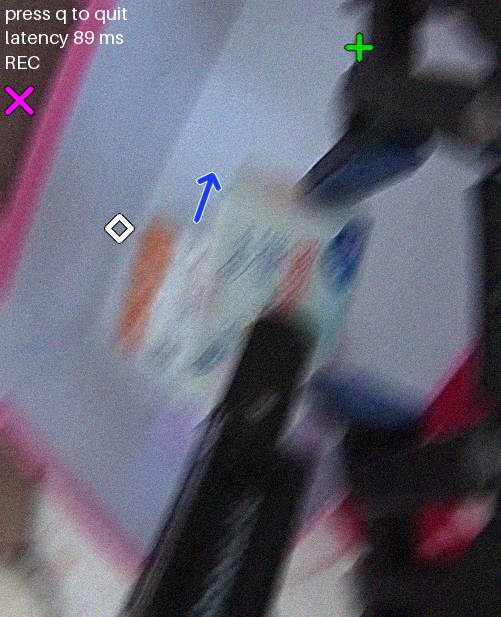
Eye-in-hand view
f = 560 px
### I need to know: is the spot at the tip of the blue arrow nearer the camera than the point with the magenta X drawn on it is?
nope

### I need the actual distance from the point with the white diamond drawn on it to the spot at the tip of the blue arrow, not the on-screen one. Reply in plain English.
The actual distance between the point with the white diamond drawn on it and the spot at the tip of the blue arrow is close to 2.7 inches.

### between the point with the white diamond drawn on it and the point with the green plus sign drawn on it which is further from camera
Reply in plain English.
As for the point with the white diamond drawn on it and the point with the green plus sign drawn on it, the farther away is the point with the white diamond drawn on it.

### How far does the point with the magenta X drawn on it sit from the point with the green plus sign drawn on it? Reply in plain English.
Measured in 3D, the distance from the point with the green plus sign drawn on it to the point with the magenta X drawn on it is 6.9 inches.

